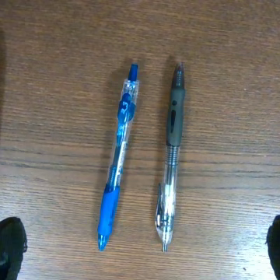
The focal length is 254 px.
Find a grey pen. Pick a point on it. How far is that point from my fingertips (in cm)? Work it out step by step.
Where the fingertips would meet: at (147, 230), depth: about 9.5 cm
Grey pen: at (170, 156), depth: about 18.4 cm
Ahead = object depth - fingertip depth = 18.4 - 9.5 = 8.9 cm
Right of the fingertips: about 1.6 cm
Down from the fingertips: about -2.2 cm
Straight-line distance = sqrt(ahead^2 + right^2 + down^2) = sqrt(8.9^2 + 1.6^2 + (-2.2)^2) = 9.3 cm
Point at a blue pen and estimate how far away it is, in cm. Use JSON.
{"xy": [119, 156], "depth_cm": 18.1}
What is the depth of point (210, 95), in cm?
18.4
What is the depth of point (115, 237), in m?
0.20
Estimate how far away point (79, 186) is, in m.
0.20
